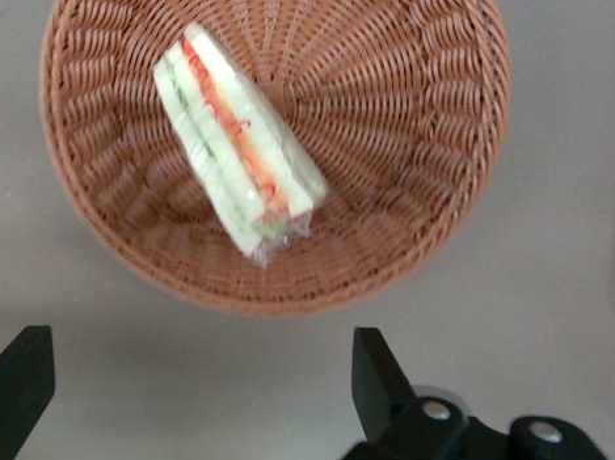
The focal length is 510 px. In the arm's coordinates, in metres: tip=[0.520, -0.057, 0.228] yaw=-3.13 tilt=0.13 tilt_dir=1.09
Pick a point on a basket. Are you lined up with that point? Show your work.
Basket: pixel (399, 47)
Spot straight below the gripper: (233, 210)
Gap right in the picture ≈ 0.105 m
Gap up in the picture ≈ 0.079 m
Picture right, in the arm's axes = (cos(yaw), sin(yaw)) = (cos(-3.13), sin(-3.13)) = (-1.000, -0.012)
Picture up, in the arm's axes = (-sin(yaw), cos(yaw)) = (0.012, -1.000)
Move = gap right × picture right + gap up × picture up = 0.105 × (-1.000, -0.012) + 0.079 × (0.012, -1.000) = (-0.104, -0.080) m
Goal = tip + move = (0.520, -0.057) + (-0.104, -0.080) = (0.416, -0.137) m
Length of the move = √((-0.104)² + (-0.080)²) = 0.131 m
Lined up (within 0.02 m)? 0.131 ≥ 0.02, so no
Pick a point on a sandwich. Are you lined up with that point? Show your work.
Sandwich: pixel (235, 159)
Spot straight below the gripper: (233, 210)
Gap right in the picture ≈ 0.000 m
Gap up in the picture ≈ 0.024 m
Picture right, in the arm's axes = (cos(yaw), sin(yaw)) = (cos(-3.13), sin(-3.13)) = (-1.000, -0.012)
Picture up, in the arm's axes = (-sin(yaw), cos(yaw)) = (0.012, -1.000)
Move = gap right × picture right + gap up × picture up = 0.000 × (-1.000, -0.012) + 0.024 × (0.012, -1.000) = (0.000, -0.024) m
Goal = tip + move = (0.520, -0.057) + (0.000, -0.024) = (0.520, -0.081) m
Length of the move = √(0.000² + (-0.024)²) = 0.024 m
Lined up (within 0.02 m)? 0.024 ≥ 0.02, so no
